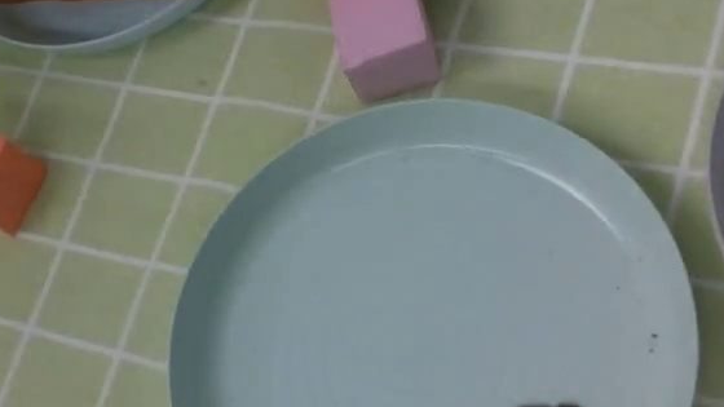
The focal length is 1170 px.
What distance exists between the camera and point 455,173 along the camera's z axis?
45.7 cm

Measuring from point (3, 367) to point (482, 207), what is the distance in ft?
0.702

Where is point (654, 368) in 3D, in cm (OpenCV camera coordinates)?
(9.5, 5.5, 40.3)

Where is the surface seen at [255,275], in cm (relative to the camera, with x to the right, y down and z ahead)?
(-4.3, 2.9, 46.8)

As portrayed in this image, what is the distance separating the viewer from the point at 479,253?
1.448ft

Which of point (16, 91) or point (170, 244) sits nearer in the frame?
point (170, 244)

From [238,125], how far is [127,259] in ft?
0.245

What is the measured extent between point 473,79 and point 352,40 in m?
0.053

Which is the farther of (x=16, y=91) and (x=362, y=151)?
(x=16, y=91)

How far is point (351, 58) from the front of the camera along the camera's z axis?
1.496 ft

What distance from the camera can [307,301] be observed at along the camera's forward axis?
45.6cm

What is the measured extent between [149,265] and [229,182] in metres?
0.049

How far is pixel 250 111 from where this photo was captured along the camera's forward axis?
503 millimetres

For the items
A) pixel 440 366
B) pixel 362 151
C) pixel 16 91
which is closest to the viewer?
pixel 440 366

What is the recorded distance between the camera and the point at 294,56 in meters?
0.507

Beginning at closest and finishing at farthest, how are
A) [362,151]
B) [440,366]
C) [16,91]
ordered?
[440,366]
[362,151]
[16,91]

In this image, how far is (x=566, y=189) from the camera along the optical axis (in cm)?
44.0

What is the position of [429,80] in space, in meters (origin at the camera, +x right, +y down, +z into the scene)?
(0.027, -0.049, 0.477)

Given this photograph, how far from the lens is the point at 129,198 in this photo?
19.85 inches

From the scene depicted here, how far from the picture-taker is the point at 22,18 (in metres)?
0.561

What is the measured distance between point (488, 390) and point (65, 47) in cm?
25.1

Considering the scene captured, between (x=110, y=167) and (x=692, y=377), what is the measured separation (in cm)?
26.1
